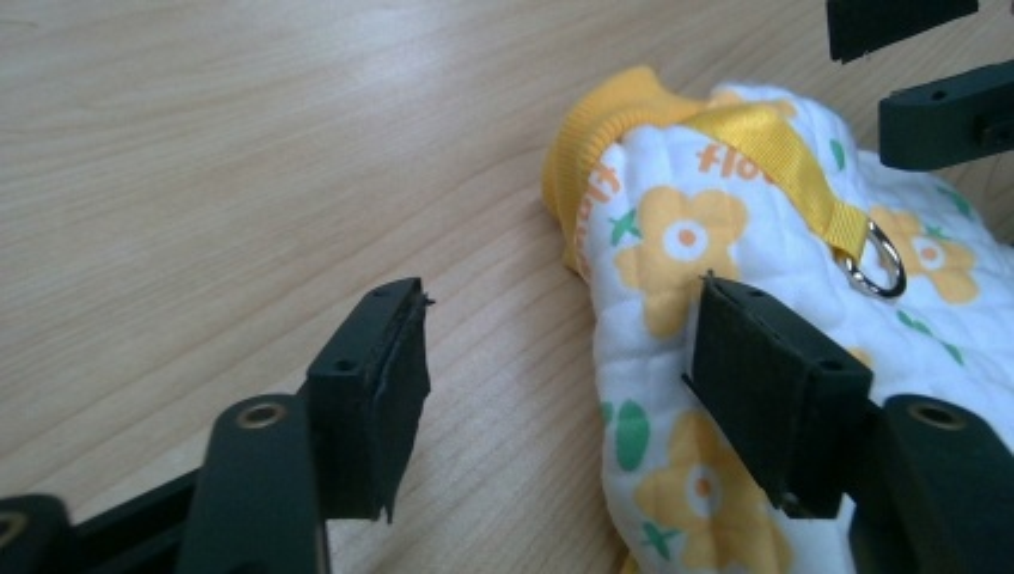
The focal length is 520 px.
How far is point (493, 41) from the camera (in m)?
0.222
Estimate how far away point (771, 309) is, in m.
0.075
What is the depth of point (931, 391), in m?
0.086
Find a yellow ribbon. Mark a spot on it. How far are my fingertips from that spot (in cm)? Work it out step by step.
Where the fingertips would meet: at (554, 316), depth ≈ 11.2 cm
Yellow ribbon: at (747, 125), depth ≈ 11.8 cm
Forward = object depth - fingertip depth = 11.8 - 11.2 = 0.6 cm
Right of the fingertips ≈ 4.5 cm
Down from the fingertips ≈ -4.3 cm
Total distance = sqrt(forward^2 + right^2 + down^2) = sqrt(0.6^2 + 4.5^2 + (-4.3)^2) = 6.3 cm
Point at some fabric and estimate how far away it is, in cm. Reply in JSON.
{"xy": [670, 209], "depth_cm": 10.6}
